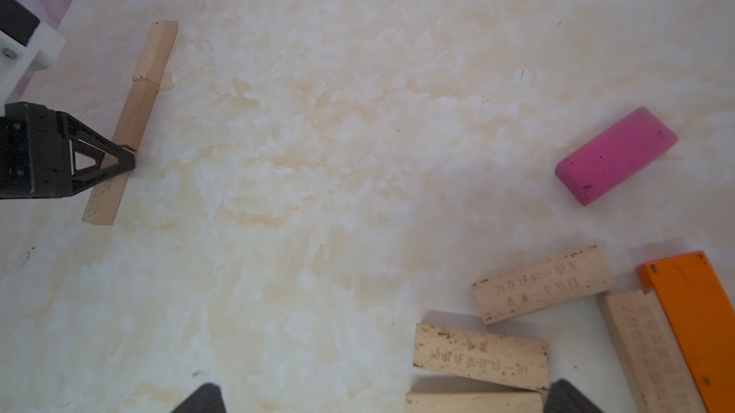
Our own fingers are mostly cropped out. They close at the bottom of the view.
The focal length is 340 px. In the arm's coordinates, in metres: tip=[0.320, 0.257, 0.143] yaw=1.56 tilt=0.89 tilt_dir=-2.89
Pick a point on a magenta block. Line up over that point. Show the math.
Magenta block: pixel (615, 155)
Going straight down, the gripper lands at: (441, 378)
Offset right in the image ≈ 0.116 m
Offset up in the image ≈ 0.118 m
Image right, in the arm's axes = (cos(yaw), sin(yaw)) = (cos(1.56), sin(1.56)) = (0.011, 1.000)
Image up, in the arm's axes = (-sin(yaw), cos(yaw)) = (-1.000, 0.011)
Move = offset right · image right + offset up · image up = 0.116 · (0.011, 1.000) + 0.118 · (-1.000, 0.011) = (-0.117, 0.117) m
Goal = tip + move = (0.320, 0.257) + (-0.117, 0.117) = (0.203, 0.374) m
Length of the move = √((-0.117)² + 0.117²) = 0.165 m
Lined up before the move (within 0.02 m)? 0.165 ≥ 0.02, so no
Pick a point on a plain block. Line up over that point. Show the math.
Plain block: pixel (473, 411)
Going straight down, the gripper lands at: (441, 378)
Offset right in the image ≈ 0.019 m
Offset up in the image ≈ -0.015 m
Image right, in the arm's axes = (cos(yaw), sin(yaw)) = (cos(1.56), sin(1.56)) = (0.011, 1.000)
Image up, in the arm's axes = (-sin(yaw), cos(yaw)) = (-1.000, 0.011)
Move = offset right · image right + offset up · image up = 0.019 · (0.011, 1.000) + (-0.015) · (-1.000, 0.011) = (0.015, 0.019) m
Goal = tip + move = (0.320, 0.257) + (0.015, 0.019) = (0.335, 0.276) m
Length of the move = √(0.015² + 0.019²) = 0.024 m
Lined up before the move (within 0.02 m)? 0.024 ≥ 0.02, so no
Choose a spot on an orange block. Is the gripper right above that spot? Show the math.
Orange block: pixel (716, 357)
Going straight down, the gripper lands at: (441, 378)
Offset right in the image ≈ 0.138 m
Offset up in the image ≈ 0.012 m
Image right, in the arm's axes = (cos(yaw), sin(yaw)) = (cos(1.56), sin(1.56)) = (0.011, 1.000)
Image up, in the arm's axes = (-sin(yaw), cos(yaw)) = (-1.000, 0.011)
Move = offset right · image right + offset up · image up = 0.138 · (0.011, 1.000) + 0.012 · (-1.000, 0.011) = (-0.010, 0.138) m
Goal = tip + move = (0.320, 0.257) + (-0.010, 0.138) = (0.310, 0.395) m
Length of the move = √((-0.010)² + 0.138²) = 0.138 m
Lined up (within 0.02 m)? 0.138 ≥ 0.02, so no
